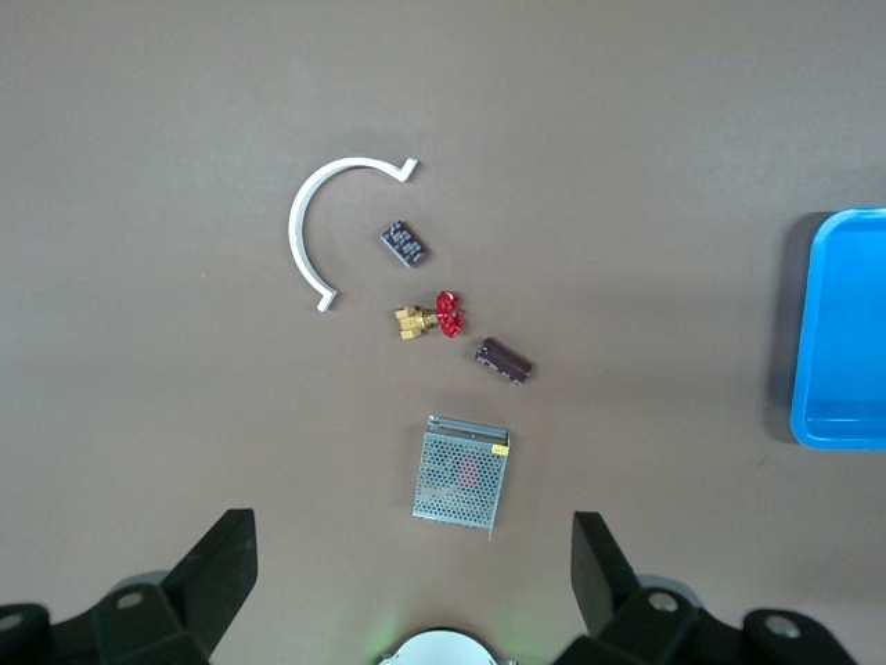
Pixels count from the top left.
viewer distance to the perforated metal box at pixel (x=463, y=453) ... 63 cm
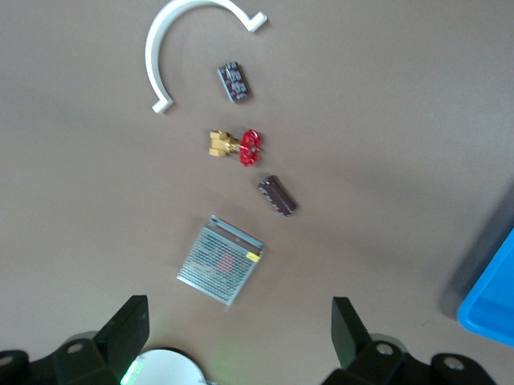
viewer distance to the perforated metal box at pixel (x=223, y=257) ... 49 cm
